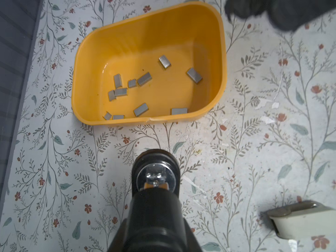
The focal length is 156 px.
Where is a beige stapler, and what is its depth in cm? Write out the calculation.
Location: (305, 220)
Endpoints: (304, 201), (309, 236)
Span in the image = sqrt((309 - 304)^2 + (236 - 201)^2) = 35 px
Real span: about 4.2 cm
Distance = focal length * real span / span in the image = 156 * 4.2 / 35 = 18.7 cm
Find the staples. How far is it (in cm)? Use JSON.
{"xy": [145, 79], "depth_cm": 29.5}
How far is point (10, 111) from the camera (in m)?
0.41
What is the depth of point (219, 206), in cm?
23.4
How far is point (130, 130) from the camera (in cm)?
29.7
